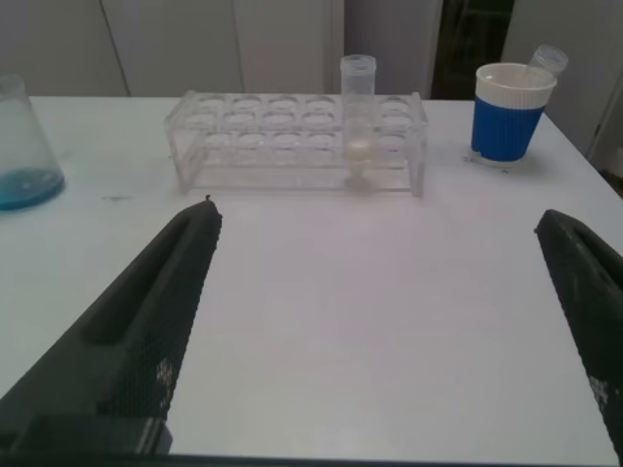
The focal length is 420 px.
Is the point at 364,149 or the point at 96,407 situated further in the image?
the point at 364,149

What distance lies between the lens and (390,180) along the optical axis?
0.417 m

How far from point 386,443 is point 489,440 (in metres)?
0.058

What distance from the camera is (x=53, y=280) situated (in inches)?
13.41

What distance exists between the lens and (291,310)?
303mm

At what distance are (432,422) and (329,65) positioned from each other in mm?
993

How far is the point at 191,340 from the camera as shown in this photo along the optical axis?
0.288 m

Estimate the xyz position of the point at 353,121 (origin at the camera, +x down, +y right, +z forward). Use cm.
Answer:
(-10.2, 3.9, 38.2)

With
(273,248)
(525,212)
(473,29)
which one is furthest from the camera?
(473,29)

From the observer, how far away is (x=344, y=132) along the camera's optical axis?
38.9 centimetres

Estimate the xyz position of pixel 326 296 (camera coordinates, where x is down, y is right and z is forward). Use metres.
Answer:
(0.047, 0.012, 0.312)

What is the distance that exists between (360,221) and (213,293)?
142 millimetres

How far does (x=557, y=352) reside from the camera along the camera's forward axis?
26.3 cm

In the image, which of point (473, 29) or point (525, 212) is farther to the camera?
point (473, 29)

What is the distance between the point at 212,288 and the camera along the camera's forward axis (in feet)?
1.065

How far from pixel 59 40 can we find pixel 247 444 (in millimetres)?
1440

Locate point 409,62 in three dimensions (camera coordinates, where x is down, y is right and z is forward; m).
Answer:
(-0.482, 0.278, 1.173)

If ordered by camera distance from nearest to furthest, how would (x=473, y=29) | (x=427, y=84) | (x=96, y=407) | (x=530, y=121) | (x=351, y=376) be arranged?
(x=96, y=407) → (x=351, y=376) → (x=530, y=121) → (x=427, y=84) → (x=473, y=29)

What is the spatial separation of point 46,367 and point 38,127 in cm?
40.4

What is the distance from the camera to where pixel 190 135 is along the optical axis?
40.5 cm

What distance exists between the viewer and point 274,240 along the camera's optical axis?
364mm

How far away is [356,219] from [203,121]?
171 millimetres

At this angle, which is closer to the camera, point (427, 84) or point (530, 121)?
point (530, 121)
